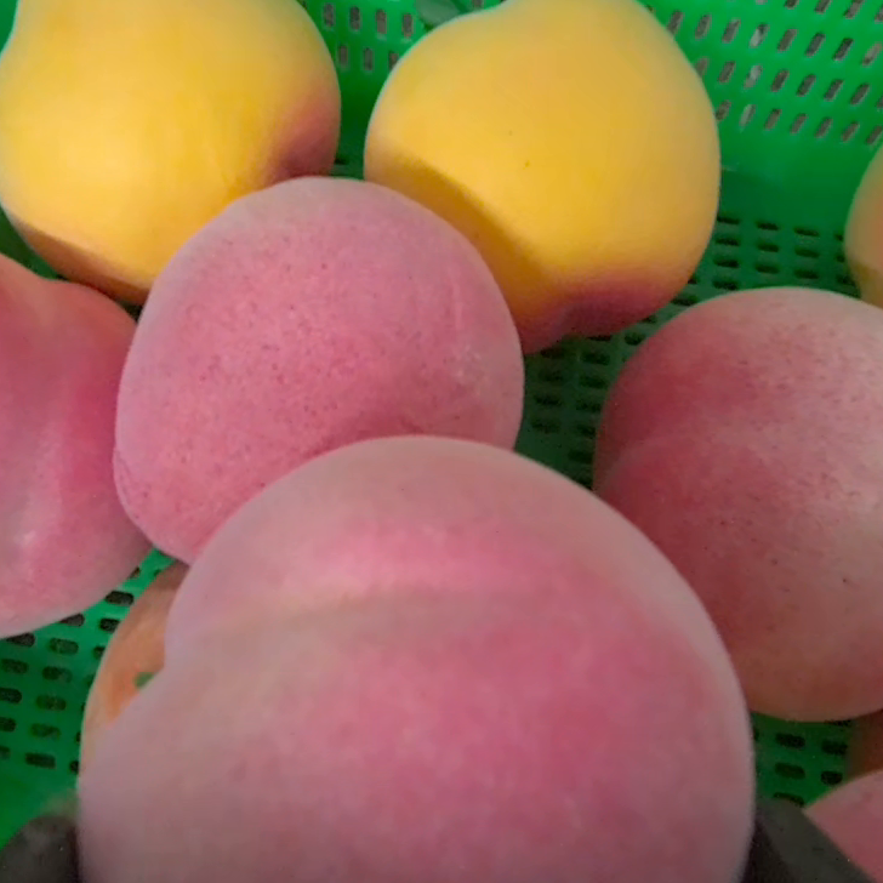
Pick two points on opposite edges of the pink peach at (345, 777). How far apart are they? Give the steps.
Actual size ≈ 7.1 cm
Edge pixels: (81, 777), (752, 777)
Size in the image = 752 − 81 = 671 px
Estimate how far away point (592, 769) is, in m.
0.076
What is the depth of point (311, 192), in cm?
14.5
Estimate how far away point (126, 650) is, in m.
0.162
